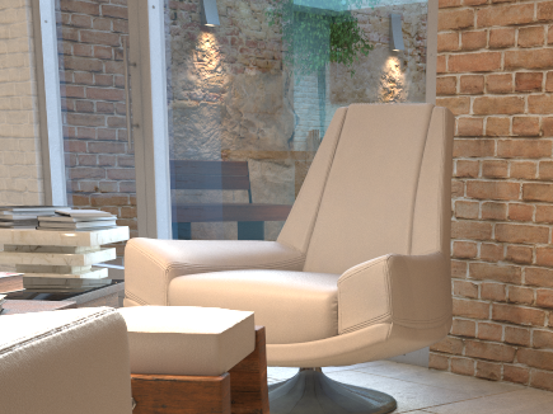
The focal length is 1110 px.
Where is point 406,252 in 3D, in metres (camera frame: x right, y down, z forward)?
(0.44, 0.15, 3.83)

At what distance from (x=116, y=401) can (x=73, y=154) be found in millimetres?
4701

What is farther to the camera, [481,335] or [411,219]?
[481,335]

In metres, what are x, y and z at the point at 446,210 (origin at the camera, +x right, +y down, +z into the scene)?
(0.57, 0.00, 3.83)

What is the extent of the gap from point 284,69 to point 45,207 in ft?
3.89

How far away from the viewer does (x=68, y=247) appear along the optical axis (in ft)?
15.5

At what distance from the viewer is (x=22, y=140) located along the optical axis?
266 inches

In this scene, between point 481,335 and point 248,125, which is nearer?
point 481,335

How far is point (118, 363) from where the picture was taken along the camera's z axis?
197cm

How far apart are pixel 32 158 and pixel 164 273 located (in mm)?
3273

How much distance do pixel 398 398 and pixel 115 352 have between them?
202 centimetres

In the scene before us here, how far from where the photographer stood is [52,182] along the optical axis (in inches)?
260

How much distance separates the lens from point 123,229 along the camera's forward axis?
5027 mm

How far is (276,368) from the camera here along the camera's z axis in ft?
14.4

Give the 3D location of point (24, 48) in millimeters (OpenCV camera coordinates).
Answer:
(-1340, -805, 6659)

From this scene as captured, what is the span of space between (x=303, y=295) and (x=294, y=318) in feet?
0.24

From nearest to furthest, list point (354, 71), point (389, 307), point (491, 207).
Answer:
point (389, 307) < point (491, 207) < point (354, 71)

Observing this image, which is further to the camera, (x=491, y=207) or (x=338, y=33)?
(x=338, y=33)

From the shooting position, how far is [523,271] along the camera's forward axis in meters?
4.01

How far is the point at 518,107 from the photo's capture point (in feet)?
13.2

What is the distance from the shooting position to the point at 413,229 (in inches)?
151

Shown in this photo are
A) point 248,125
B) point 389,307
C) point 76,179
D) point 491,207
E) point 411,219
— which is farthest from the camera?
point 76,179

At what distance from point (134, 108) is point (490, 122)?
2330mm
